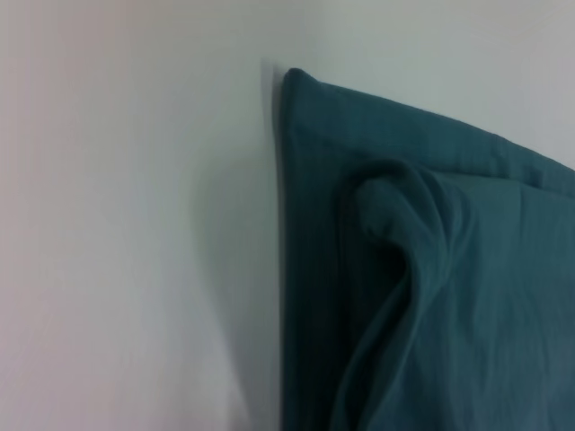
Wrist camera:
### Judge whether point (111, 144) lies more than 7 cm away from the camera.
yes

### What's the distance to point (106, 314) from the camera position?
~15.0 cm

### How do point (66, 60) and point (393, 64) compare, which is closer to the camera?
point (66, 60)

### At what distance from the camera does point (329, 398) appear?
~20.2 cm

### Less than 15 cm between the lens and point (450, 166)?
no

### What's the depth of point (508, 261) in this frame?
~30.0 cm

